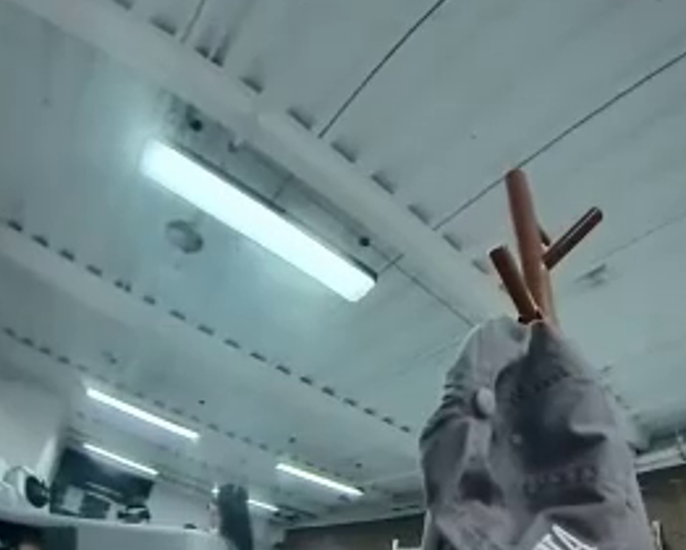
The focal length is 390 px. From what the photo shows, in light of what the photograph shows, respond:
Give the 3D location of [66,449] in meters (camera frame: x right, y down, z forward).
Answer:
(-3.780, 2.133, 4.484)

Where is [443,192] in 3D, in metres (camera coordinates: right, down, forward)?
(0.480, -0.411, 1.904)

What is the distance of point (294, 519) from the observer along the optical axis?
16.153 feet

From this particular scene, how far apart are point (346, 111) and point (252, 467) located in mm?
4526

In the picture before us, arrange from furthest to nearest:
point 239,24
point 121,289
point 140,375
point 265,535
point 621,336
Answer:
1. point 265,535
2. point 140,375
3. point 121,289
4. point 621,336
5. point 239,24

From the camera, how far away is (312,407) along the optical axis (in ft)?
12.31

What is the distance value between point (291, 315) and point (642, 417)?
319.8 cm

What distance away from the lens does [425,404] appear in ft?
11.12

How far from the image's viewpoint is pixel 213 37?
1.60 metres

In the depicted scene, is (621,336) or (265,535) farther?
(265,535)

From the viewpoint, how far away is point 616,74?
1319mm

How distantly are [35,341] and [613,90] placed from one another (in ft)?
17.92

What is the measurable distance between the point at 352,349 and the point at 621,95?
7.743ft

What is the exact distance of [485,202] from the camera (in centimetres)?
188.2

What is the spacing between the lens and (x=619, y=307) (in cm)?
208.9

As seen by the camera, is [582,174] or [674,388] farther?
[674,388]

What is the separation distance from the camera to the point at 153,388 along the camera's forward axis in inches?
165.04

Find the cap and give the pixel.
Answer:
(535, 446)
